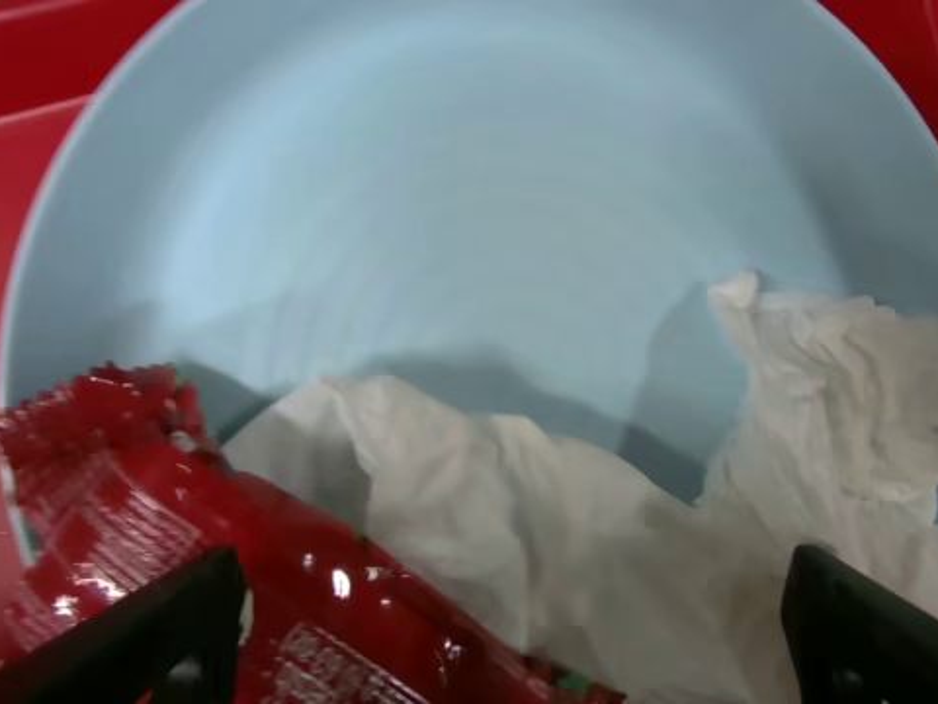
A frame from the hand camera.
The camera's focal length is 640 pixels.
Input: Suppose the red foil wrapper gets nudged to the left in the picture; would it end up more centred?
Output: no
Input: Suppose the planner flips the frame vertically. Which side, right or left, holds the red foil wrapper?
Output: left
